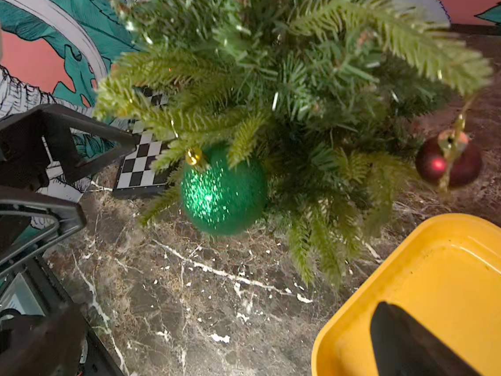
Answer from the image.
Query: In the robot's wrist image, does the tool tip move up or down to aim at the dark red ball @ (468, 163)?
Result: up
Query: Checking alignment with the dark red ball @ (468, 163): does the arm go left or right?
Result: right
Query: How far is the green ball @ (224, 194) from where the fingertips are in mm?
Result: 81
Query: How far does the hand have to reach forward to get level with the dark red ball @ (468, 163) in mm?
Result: 60
